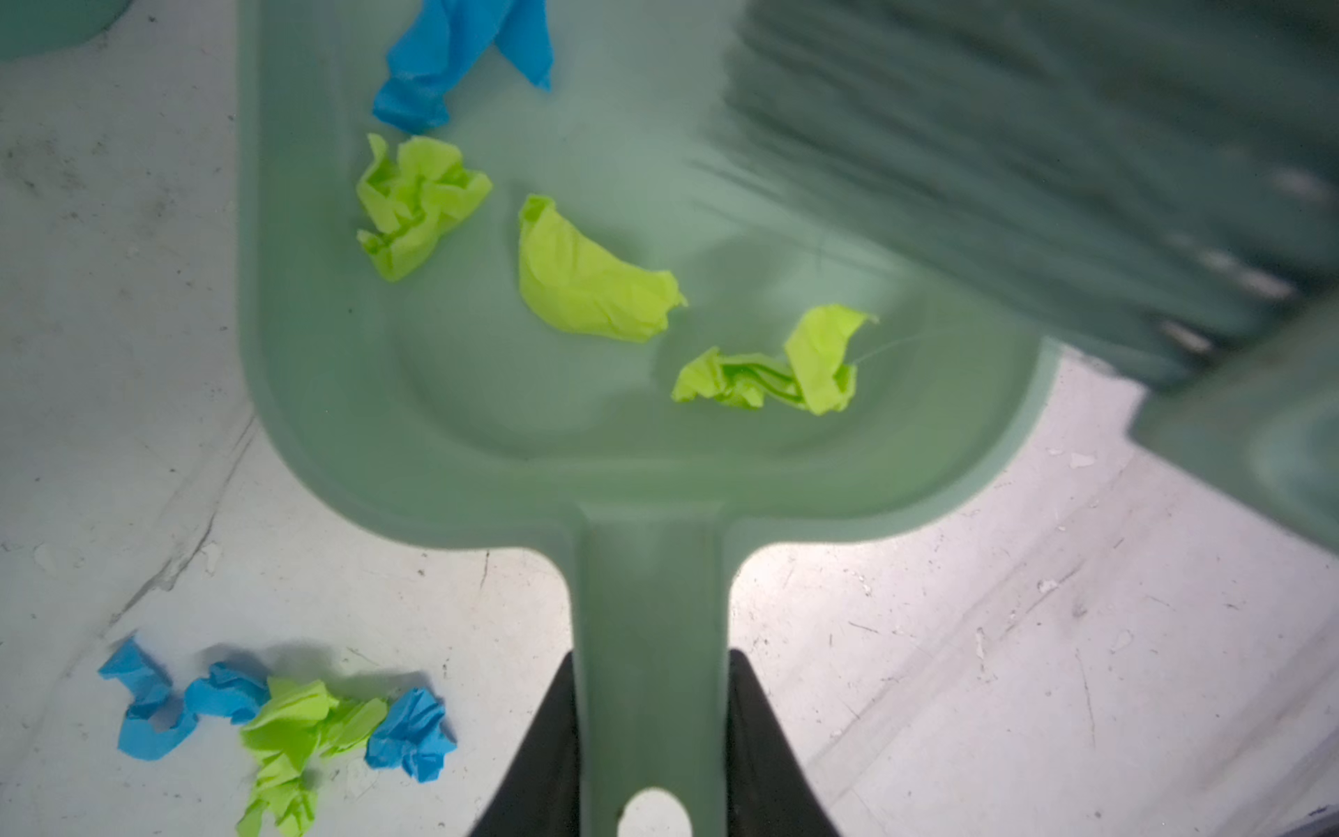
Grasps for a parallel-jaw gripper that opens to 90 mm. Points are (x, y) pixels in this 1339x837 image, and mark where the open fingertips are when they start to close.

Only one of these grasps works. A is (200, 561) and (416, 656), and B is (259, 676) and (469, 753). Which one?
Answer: B

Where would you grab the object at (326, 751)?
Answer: [[336, 778], [378, 661]]

